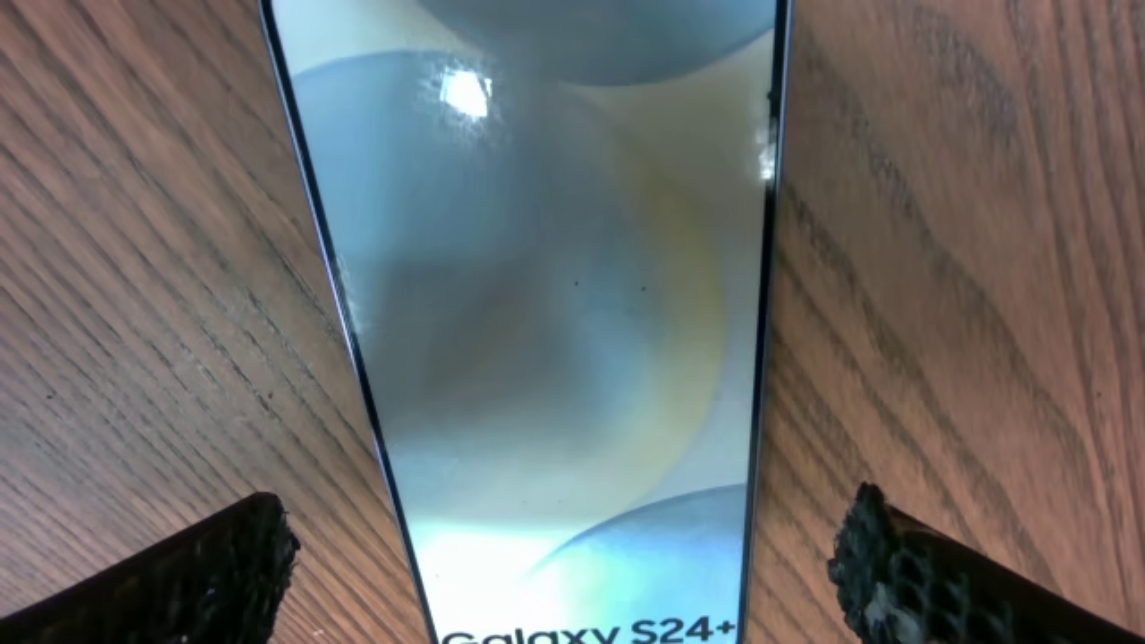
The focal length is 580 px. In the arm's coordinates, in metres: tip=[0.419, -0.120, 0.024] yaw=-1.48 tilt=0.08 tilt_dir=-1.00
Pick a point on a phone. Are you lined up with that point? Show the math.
Phone: at (539, 136)
Going straight down, the gripper lands at: (562, 448)
Error right in the image ≈ -0.004 m
Error up in the image ≈ 0.060 m
Image right, in the arm's axes = (cos(yaw), sin(yaw)) = (cos(-1.48), sin(-1.48)) = (0.091, -0.996)
Image up, in the arm's axes = (-sin(yaw), cos(yaw)) = (0.996, 0.091)
Move = error right * image right + error up * image up = -0.004 * (0.091, -0.996) + 0.060 * (0.996, 0.091) = (0.059, 0.009) m
Target = tip + move = (0.419, -0.120) + (0.059, 0.009) = (0.478, -0.111) m
Distance to move = sqrt(0.059^2 + 0.009^2) = 0.060 m
Lined up (within 0.02 m)? 0.060 >= 0.02, so no
